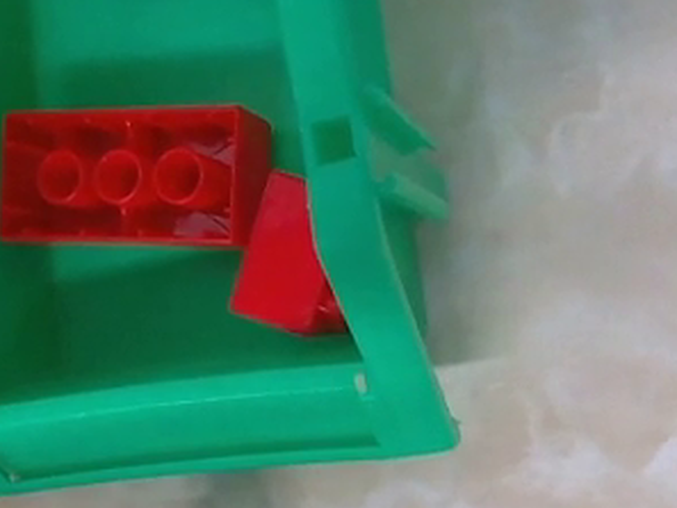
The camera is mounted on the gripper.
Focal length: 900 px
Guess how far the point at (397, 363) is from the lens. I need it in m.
The camera is 0.161 m from the point at (397, 363).
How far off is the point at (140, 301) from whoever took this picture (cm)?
It's 23.6 cm away.
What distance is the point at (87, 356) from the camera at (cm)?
It's 23.8 cm away.
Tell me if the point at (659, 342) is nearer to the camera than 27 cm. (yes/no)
Yes
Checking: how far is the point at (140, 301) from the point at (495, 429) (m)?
About 0.097 m.
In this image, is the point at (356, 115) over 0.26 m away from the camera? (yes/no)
No
